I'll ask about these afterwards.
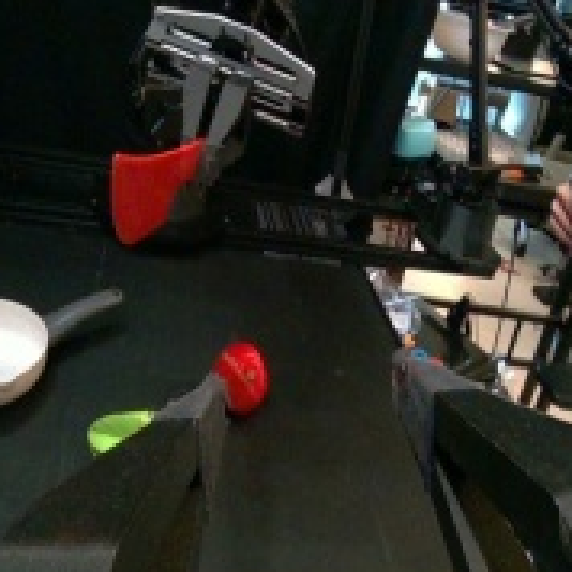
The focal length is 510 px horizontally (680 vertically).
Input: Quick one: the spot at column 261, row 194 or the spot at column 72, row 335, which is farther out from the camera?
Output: the spot at column 261, row 194
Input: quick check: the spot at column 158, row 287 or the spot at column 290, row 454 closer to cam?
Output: the spot at column 290, row 454
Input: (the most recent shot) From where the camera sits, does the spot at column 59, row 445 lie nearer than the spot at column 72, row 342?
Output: yep
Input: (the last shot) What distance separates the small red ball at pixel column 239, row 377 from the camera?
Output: 477 millimeters
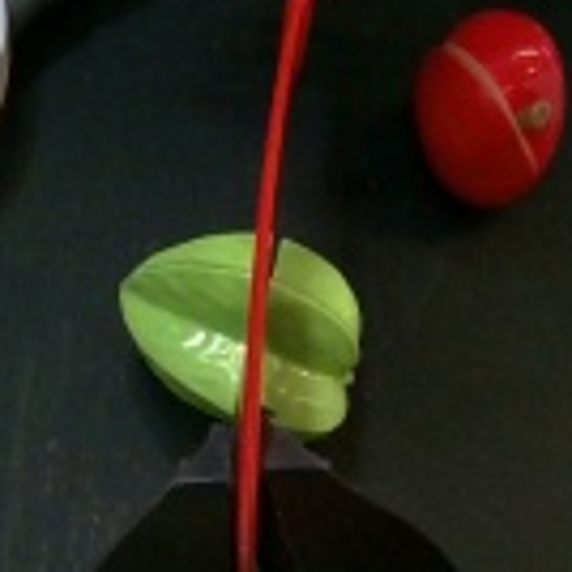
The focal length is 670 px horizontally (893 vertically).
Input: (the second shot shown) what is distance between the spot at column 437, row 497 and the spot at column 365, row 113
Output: 129 millimeters
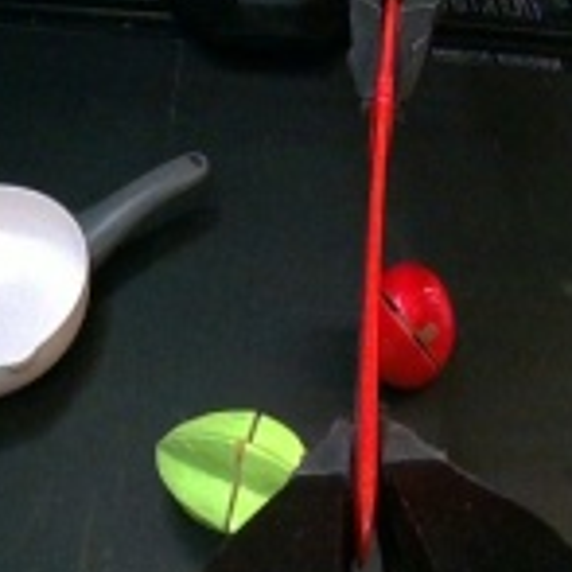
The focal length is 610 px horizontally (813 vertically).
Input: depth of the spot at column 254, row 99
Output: 507 millimeters
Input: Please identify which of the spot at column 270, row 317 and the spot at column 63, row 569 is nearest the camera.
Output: the spot at column 63, row 569
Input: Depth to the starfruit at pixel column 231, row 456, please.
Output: 280 millimeters
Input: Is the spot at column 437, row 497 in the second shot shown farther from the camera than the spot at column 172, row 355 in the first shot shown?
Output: nope
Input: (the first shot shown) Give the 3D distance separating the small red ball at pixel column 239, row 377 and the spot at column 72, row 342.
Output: 178 millimeters
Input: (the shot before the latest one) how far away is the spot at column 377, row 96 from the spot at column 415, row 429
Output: 119 millimeters
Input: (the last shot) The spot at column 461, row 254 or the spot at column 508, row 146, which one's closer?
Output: the spot at column 461, row 254
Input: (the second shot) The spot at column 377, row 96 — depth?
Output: 296 millimeters
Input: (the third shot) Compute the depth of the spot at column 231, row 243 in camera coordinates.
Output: 415 millimeters
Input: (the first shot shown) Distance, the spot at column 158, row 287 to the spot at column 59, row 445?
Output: 219 millimeters
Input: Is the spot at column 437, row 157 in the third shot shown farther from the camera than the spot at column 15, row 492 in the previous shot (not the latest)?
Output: yep
